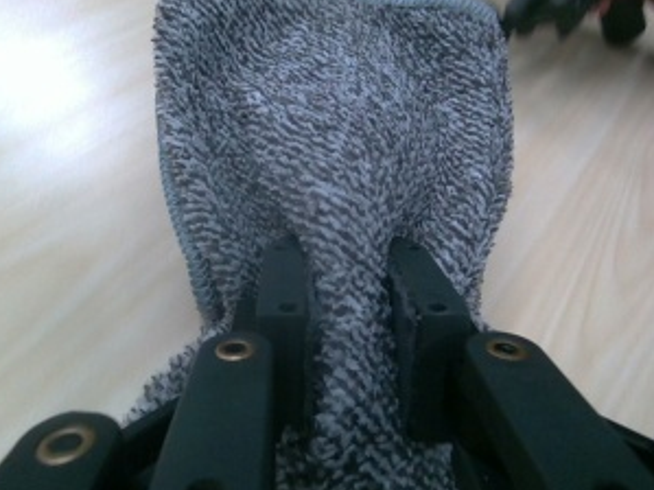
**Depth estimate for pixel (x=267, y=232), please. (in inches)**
4 inches

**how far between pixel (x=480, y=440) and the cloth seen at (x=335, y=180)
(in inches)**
2 inches

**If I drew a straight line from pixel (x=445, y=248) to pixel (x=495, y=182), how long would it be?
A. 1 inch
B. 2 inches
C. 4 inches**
A. 1 inch

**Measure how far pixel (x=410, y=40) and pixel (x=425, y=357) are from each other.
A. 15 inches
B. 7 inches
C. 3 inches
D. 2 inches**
C. 3 inches

